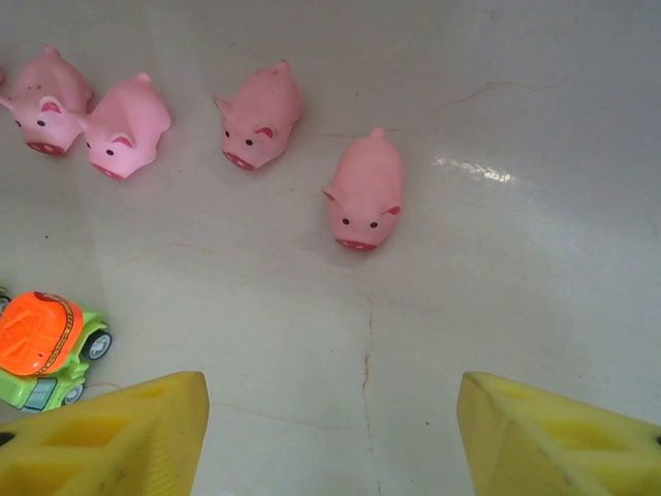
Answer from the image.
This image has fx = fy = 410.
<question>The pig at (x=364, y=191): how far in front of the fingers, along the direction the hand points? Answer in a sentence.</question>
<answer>Ignoring sideways offset, the pig at (x=364, y=191) is ahead of the fingertips along the tool axis by 3.3 in.</answer>
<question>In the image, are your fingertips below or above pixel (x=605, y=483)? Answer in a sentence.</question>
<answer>In the image, the fingertips are above pixel (x=605, y=483).</answer>
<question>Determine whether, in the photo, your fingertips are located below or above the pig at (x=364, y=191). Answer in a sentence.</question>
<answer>In the photo, the fingertips are below the pig at (x=364, y=191).</answer>
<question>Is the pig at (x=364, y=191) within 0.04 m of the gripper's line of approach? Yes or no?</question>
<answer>yes</answer>
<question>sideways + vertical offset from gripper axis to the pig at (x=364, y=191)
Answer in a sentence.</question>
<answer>To center the pig at (x=364, y=191) on the tool axis, the gripper moves 0.5 in right and 0.8 in up.</answer>
